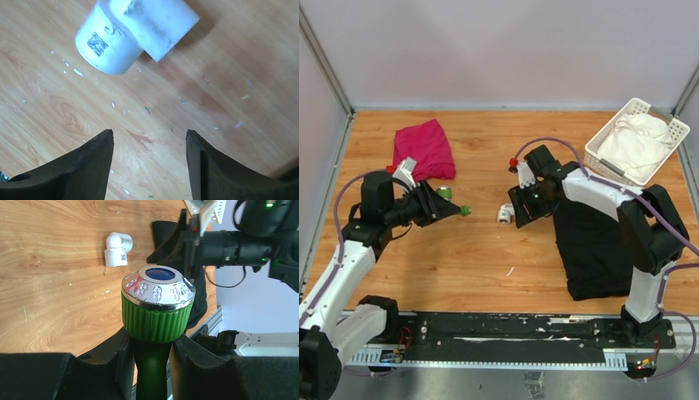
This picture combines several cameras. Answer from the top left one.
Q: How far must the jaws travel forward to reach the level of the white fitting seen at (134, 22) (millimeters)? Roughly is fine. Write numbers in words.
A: twenty-seven millimetres
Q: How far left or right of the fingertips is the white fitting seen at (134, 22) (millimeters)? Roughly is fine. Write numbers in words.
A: left: seven millimetres
